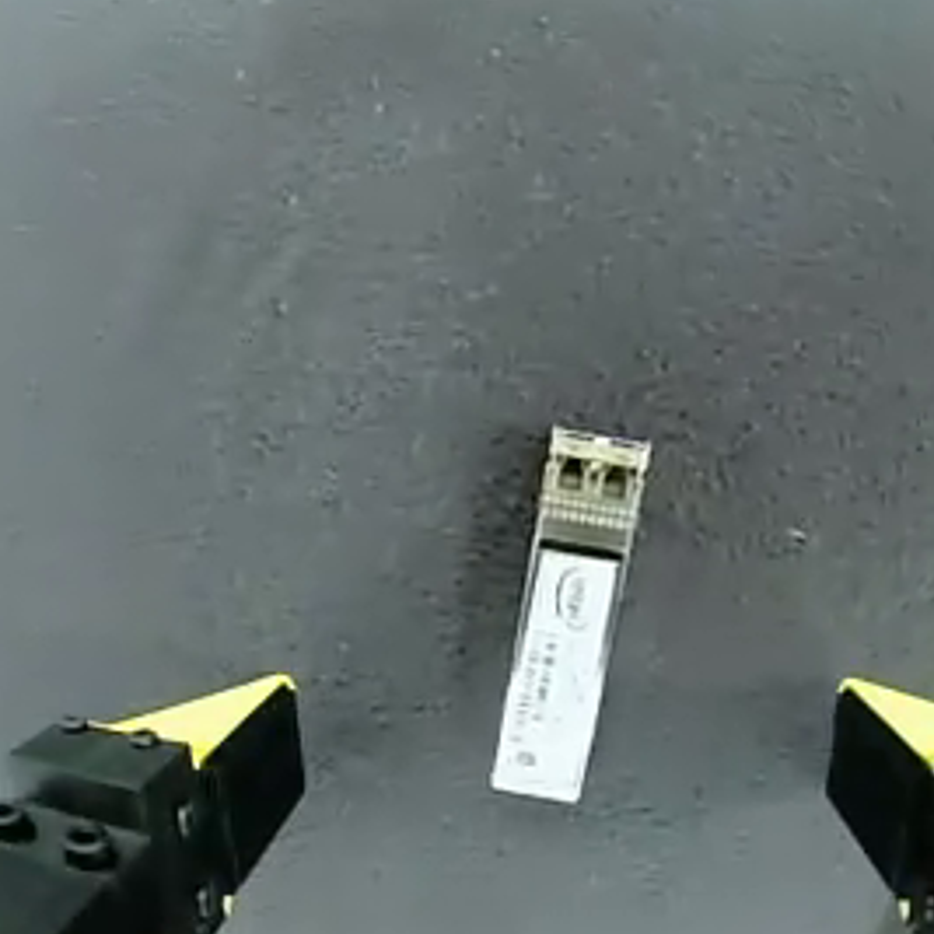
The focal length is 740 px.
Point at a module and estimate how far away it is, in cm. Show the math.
Position in the image: (571, 620)
Edges: (522, 608), (615, 626)
Apparent size = sqrt((615 - 522)**2 + (626 - 608)**2) = 95 px
Actual size ~ 1.4 cm
Distance from the camera = focal length * actual size / apparent size = 740 * 1.4 / 95 = 10.9 cm
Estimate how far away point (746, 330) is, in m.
0.11
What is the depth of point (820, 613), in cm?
11.1
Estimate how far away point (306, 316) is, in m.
0.12
